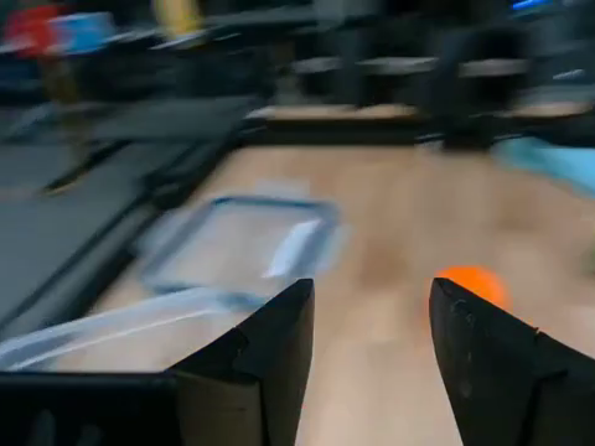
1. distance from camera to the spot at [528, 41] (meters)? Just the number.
0.270
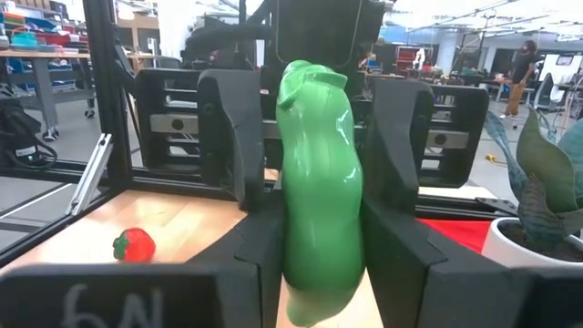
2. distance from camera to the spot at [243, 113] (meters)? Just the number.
0.127
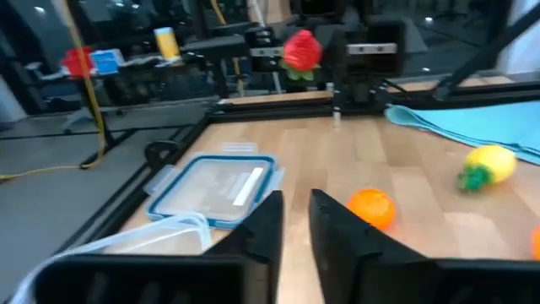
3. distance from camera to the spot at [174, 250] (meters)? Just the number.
0.338
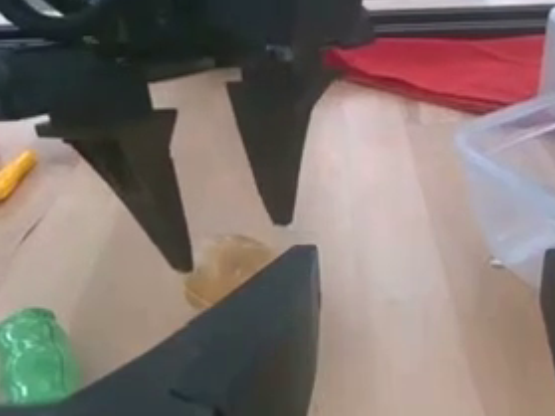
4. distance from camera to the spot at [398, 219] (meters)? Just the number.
0.386
